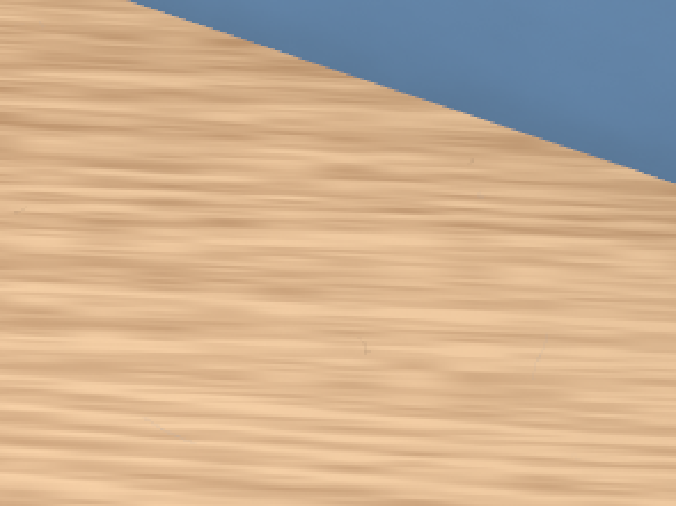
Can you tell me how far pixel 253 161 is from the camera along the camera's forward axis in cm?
48.9

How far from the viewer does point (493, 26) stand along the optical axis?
44.8cm

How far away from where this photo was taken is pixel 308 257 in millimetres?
478

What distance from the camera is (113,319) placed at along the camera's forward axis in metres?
0.457

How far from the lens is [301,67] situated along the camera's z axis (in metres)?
0.507

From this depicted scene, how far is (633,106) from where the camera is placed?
1.542 feet

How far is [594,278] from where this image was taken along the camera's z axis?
49.3cm

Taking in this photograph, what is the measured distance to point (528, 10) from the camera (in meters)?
0.433
